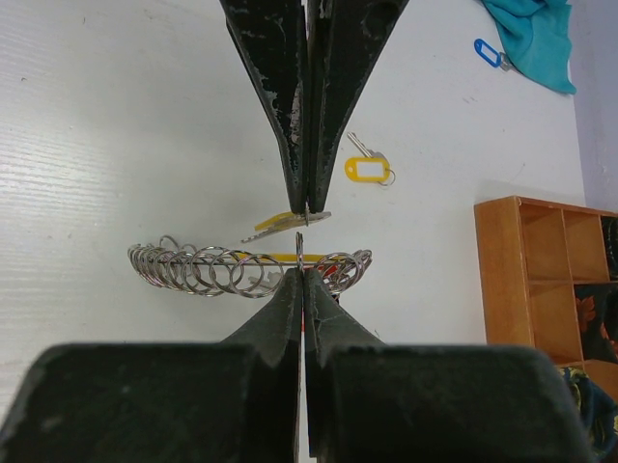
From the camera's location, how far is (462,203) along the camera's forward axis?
1.332 feet

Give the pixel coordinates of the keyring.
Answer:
[203,270]

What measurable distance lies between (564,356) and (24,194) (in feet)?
1.646

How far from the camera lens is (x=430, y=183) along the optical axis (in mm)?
387

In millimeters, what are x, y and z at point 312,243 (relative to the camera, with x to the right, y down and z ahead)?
(3, 9, 309)

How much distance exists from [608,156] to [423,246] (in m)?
0.390

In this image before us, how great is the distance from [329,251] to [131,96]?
0.186 metres

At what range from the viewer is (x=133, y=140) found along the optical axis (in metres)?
0.253

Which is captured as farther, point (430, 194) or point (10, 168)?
point (430, 194)

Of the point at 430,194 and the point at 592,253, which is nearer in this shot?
the point at 430,194

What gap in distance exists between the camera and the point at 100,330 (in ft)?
0.747

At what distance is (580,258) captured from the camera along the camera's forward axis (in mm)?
459

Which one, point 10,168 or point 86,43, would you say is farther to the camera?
point 86,43

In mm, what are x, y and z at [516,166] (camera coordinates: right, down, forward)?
(259, -83, 468)

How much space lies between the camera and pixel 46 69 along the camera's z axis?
0.769 ft

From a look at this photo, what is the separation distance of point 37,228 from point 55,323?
57 millimetres

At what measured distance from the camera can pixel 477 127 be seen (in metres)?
0.440

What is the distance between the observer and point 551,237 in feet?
1.382
